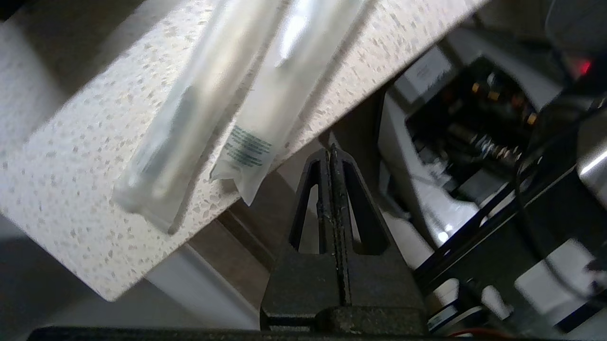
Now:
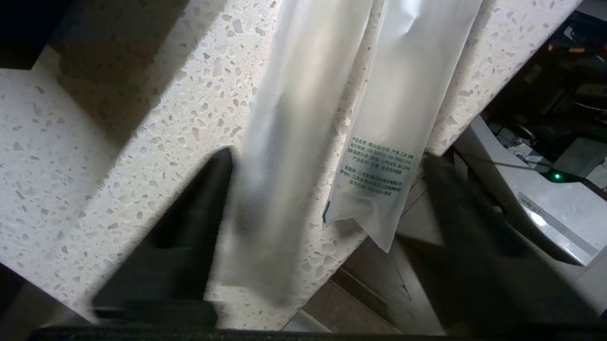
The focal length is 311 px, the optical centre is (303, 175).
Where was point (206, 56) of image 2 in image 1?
[147, 46]
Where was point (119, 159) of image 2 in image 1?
[65, 105]
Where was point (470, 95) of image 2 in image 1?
[323, 114]
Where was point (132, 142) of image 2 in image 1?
[78, 95]
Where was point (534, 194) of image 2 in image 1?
[437, 206]
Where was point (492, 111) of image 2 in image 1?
[416, 130]
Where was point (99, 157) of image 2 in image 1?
[49, 100]
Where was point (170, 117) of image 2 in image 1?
[112, 83]
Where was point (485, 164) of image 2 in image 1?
[404, 175]
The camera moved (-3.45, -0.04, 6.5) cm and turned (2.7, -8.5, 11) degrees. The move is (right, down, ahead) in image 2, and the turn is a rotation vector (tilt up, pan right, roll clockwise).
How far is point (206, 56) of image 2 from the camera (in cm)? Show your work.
In image 1: (147, 46)
Lens distortion: small
Without the rotation = (147, 46) rotated by (-2.7, 8.5, -11) degrees = (185, 96)
Shift in y = 96 − 56 = 40 px
Pixels from centre = 96 − 175 = -79 px
Depth = (focal length × move down − pixels from centre × move ahead) / shift = (311 × (-0.04) − (-79) × 6.5) / 40 = (-12.44 − (-513.5)) / 40 = 501.06 / 40 = 12.5 cm
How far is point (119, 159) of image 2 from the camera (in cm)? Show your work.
In image 1: (65, 105)
Lens distortion: small
Without the rotation = (65, 105) rotated by (-2.7, 8.5, -11) degrees = (126, 164)
Shift in x = 126 − 119 = 7 px, too small to triangulate
Depth by eye ≈ 13.9 cm
